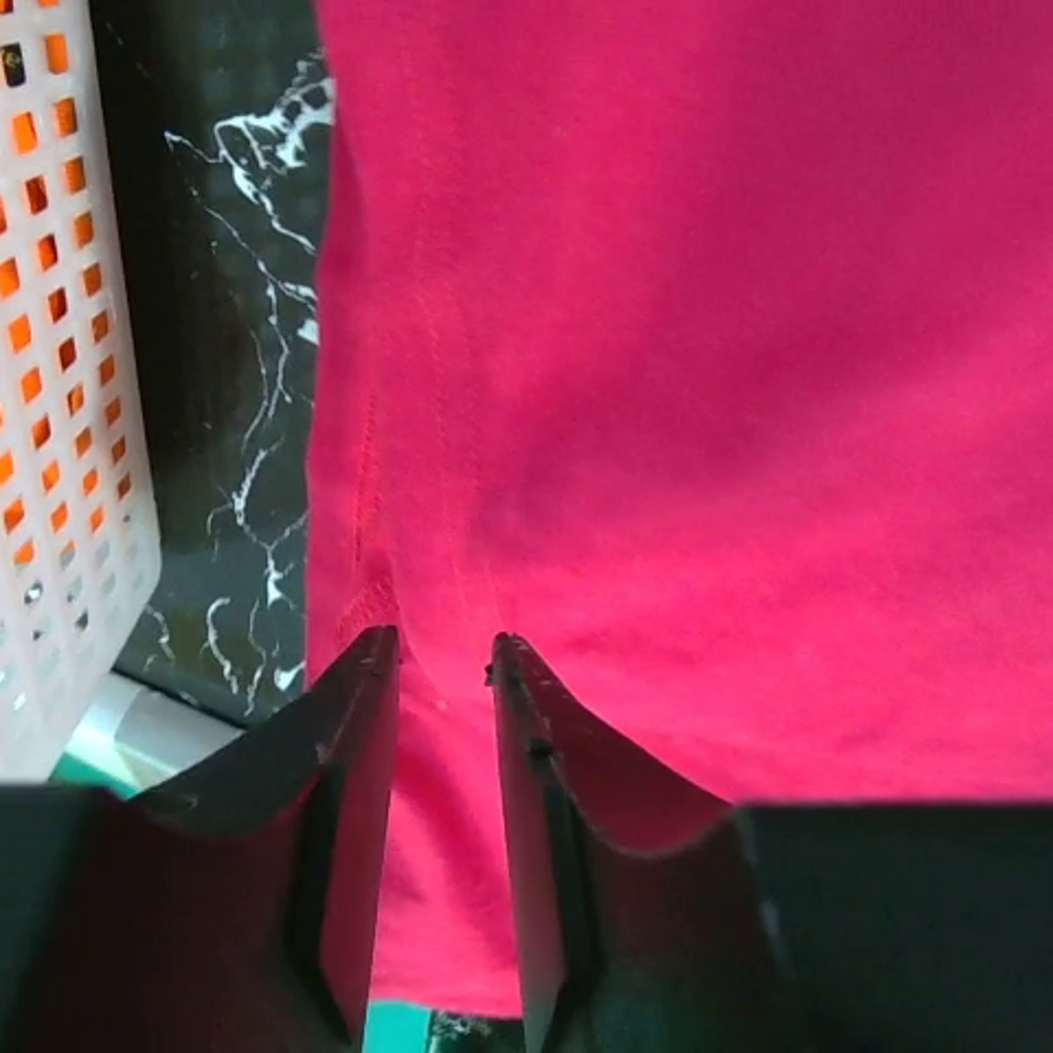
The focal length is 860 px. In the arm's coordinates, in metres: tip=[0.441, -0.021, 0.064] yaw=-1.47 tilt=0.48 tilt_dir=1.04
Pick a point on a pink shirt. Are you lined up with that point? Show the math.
Pink shirt: pixel (738, 395)
Where the gripper would land: (522, 525)
Offset right in the image ≈ 0.038 m
Offset up in the image ≈ 0.034 m
Image right, in the arm's axes = (cos(yaw), sin(yaw)) = (cos(-1.47), sin(-1.47)) = (0.101, -0.995)
Image up, in the arm's axes = (-sin(yaw), cos(yaw)) = (0.995, 0.101)
Move = offset right × image right + offset up × image up = 0.038 × (0.101, -0.995) + 0.034 × (0.995, 0.101) = (0.038, -0.034) m
Target = tip + move = (0.441, -0.021) + (0.038, -0.034) = (0.479, -0.055) m
Length of the move = √(0.038² + (-0.034)²) = 0.051 m
Lined up (within 0.02 m)? 0.051 ≥ 0.02, so no
